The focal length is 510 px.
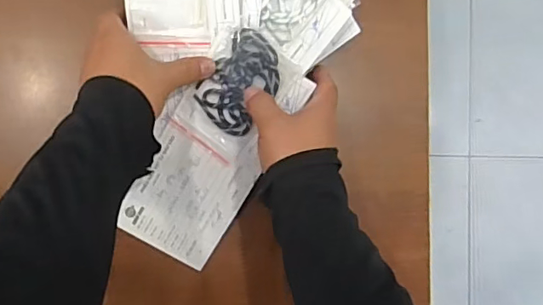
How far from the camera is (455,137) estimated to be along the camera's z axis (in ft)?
4.328

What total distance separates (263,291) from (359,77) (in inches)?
9.21

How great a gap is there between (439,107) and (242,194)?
97.1cm

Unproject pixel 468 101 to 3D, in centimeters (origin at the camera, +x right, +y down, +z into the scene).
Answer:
(49.9, -12.8, 130.4)

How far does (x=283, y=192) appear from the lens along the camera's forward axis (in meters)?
0.392

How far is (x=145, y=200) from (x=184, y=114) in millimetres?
90

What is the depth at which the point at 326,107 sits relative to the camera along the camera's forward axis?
1.419 feet

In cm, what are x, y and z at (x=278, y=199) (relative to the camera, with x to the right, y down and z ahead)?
(0.6, 3.6, 39.6)

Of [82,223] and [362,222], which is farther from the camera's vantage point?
[362,222]

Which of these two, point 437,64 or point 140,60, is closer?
point 140,60

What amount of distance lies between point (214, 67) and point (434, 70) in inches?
39.52

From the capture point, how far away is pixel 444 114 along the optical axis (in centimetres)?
133.0

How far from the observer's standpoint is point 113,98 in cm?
37.7

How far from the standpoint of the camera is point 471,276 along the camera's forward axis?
1.337m

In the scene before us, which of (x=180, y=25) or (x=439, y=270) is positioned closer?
(x=180, y=25)

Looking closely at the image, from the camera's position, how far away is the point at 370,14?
524 millimetres

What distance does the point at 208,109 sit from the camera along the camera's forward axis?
1.545 ft

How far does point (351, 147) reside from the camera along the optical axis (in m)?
0.516

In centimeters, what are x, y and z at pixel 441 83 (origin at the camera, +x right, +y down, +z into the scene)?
(43.8, -17.7, 132.6)

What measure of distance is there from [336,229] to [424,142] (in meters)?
0.198

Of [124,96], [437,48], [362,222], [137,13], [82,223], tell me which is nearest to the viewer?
[82,223]

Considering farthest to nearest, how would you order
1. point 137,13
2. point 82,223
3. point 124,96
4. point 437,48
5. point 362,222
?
point 437,48
point 362,222
point 137,13
point 124,96
point 82,223

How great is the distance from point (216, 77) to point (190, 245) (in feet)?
0.535
